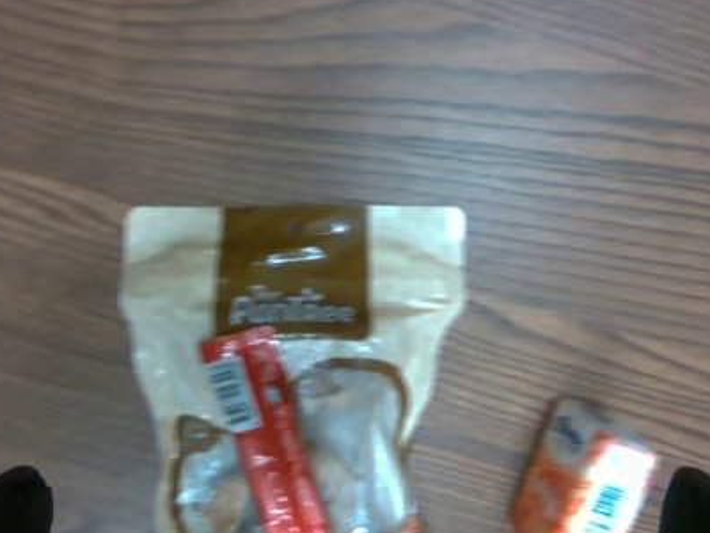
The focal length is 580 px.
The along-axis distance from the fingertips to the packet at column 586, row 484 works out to 0.11 m.
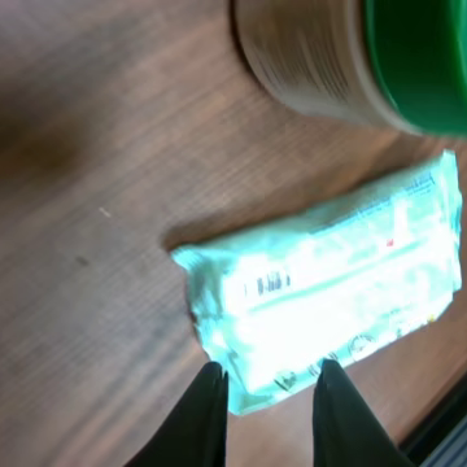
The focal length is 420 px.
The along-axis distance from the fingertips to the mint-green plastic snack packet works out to 0.07 m.
